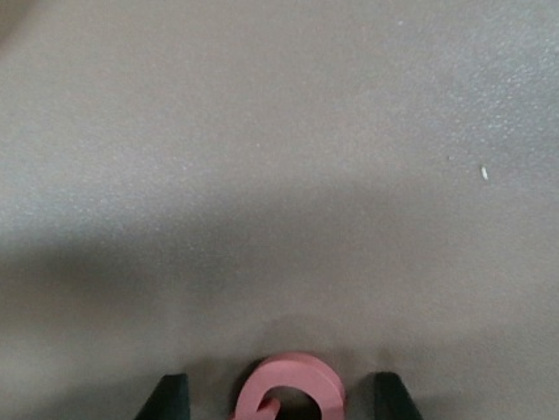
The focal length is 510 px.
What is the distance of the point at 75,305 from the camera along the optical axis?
164 mm

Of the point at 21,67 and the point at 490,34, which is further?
the point at 21,67

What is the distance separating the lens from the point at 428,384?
14.5 centimetres

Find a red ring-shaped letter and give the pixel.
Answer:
[288,410]

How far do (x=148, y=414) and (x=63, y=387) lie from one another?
0.05m

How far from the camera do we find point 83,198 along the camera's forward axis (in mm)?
160

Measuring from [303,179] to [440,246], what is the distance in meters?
0.04

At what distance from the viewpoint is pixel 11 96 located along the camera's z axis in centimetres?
16.2

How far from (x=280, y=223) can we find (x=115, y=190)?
0.170ft

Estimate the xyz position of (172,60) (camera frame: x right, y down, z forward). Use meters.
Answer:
(-0.031, -0.044, 0.151)

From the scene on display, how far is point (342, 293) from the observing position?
0.485 ft

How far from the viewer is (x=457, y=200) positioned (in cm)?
14.0

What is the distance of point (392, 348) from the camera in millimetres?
147

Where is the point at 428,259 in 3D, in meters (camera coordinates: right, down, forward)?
(0.043, 0.014, 0.142)

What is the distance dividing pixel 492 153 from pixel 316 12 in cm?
6.3

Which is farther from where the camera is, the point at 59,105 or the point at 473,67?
the point at 59,105

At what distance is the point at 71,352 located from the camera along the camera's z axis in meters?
0.17
